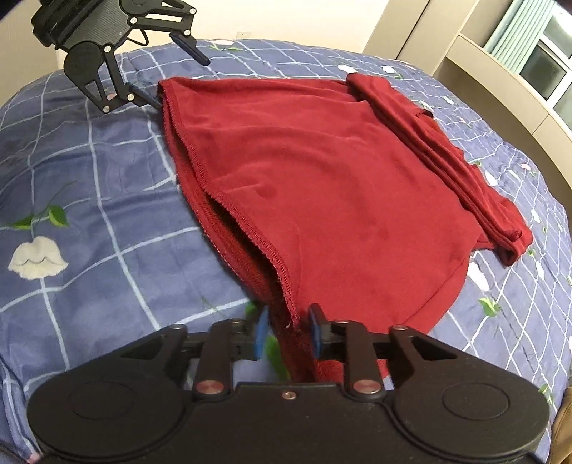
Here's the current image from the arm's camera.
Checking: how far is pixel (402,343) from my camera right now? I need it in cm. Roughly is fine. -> 8cm.
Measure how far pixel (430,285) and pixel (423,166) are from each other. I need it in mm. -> About 203mm apart.
